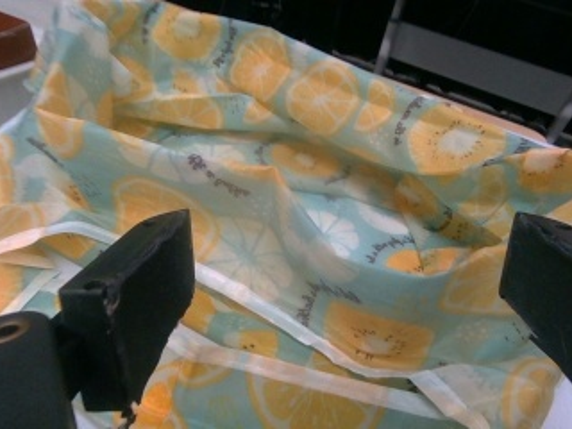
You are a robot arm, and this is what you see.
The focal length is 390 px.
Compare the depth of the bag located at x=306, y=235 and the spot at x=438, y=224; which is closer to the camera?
bag located at x=306, y=235
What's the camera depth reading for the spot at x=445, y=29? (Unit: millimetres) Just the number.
1528
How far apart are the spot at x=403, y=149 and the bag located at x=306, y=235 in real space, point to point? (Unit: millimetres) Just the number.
108
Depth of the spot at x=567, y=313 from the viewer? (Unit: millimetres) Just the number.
70
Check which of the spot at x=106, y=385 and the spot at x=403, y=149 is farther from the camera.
spot at x=403, y=149
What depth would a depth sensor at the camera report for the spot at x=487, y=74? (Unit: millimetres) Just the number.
1537
